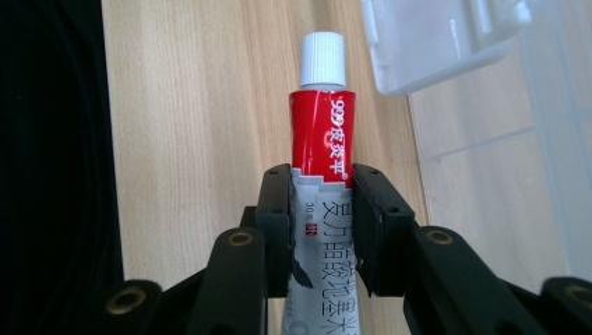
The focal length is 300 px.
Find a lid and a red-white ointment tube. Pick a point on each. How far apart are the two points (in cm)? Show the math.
Lid: at (434, 38), depth ≈ 11.7 cm
Red-white ointment tube: at (321, 300), depth ≈ 8.9 cm
Difference in the image plane ≈ 10.1 cm
Depth difference = 11.7 - 8.9 = 2.8 cm
Total distance = sqrt(difference in the image plane^2 + depth difference^2) = sqrt(10.1^2 + 2.8^2) = 10.5 cm
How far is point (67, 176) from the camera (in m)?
0.20
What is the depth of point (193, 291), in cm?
6.5
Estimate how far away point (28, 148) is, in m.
0.20
